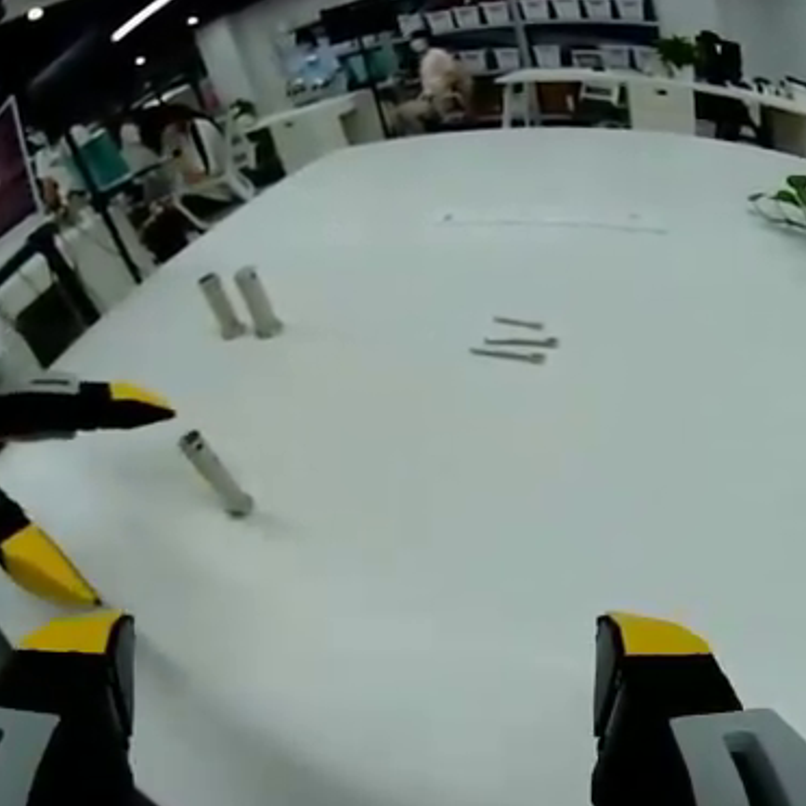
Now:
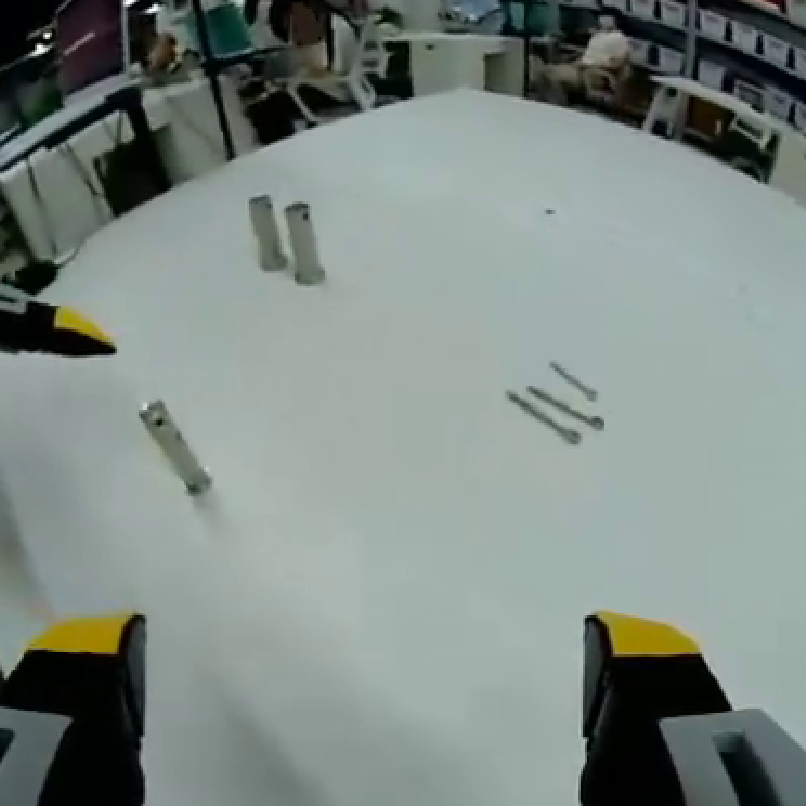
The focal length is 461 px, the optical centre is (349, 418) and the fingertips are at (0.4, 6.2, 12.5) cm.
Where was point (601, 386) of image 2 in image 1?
[544, 318]
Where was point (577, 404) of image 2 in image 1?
[529, 336]
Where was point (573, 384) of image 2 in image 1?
[519, 325]
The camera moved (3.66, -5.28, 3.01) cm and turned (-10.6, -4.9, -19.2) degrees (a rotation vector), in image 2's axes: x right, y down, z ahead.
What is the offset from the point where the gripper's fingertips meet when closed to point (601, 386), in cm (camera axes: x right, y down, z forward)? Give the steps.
Match in image 1: (544, 318)
Lens distortion: significant, but it mostly cancels in the depth
Without the rotation = (544, 318) rotated by (10.6, 4.9, 19.2) degrees = (642, 304)
Parallax in y = 304 - 386 = -82 px
Pixels from centre = 304 - 418 = -114 px
Depth = (focal length * move down - pixels from centre * move ahead) / parallax = (461 * (-5.28) - (-114) * 3.01) / (-82) = (-2434.08 - (-343.14)) / (-82) = -2090.94 / (-82) = 25.5 cm
Right of the camera ~ 15.6 cm
Down from the camera ~ -2.0 cm
From the fingertips = (right, down, depth) - fingertips = (15.6, -2.0, 25.5) - (0.4, 6.2, 12.5) = (15.2, -8.2, 13.0) cm
Between the fingers? no
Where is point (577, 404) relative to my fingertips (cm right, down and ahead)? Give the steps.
Match in image 1: (529, 336)
Lens distortion: significant, but it mostly cancels in the depth
Without the rotation = (529, 336) rotated by (10.6, 4.9, 19.2) degrees = (617, 318)
Parallax in y = 318 - 404 = -86 px
Pixels from centre = 318 - 418 = -100 px
Depth = (focal length * move down - pixels from centre * move ahead) / parallax = (461 * (-5.28) - (-100) * 3.01) / (-86) = (-2434.08 - (-301)) / (-86) = -2133.08 / (-86) = 24.8 cm
Right of the camera ~ 13.4 cm
Down from the camera ~ -0.8 cm
From the fingertips = (right, down, depth) - fingertips = (13.4, -0.8, 24.8) - (0.4, 6.2, 12.5) = (13.0, -7.0, 12.3) cm
Between the fingers? no
